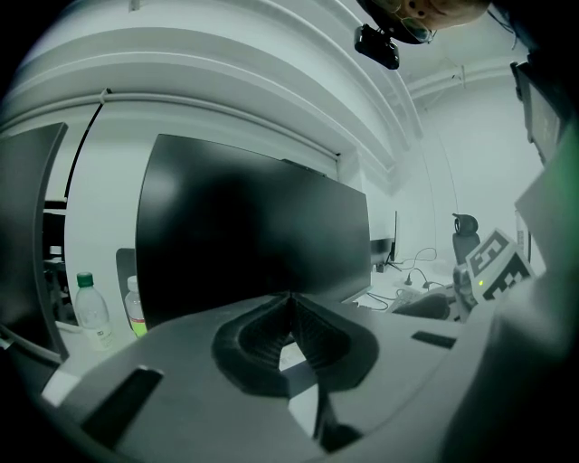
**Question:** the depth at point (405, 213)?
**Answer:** 141.3 centimetres

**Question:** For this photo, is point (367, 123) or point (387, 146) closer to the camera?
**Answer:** point (367, 123)

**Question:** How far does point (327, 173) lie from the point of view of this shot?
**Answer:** 102.1 centimetres

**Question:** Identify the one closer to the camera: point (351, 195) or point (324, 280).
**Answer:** point (324, 280)

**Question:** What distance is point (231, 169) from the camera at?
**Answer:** 17.0 centimetres

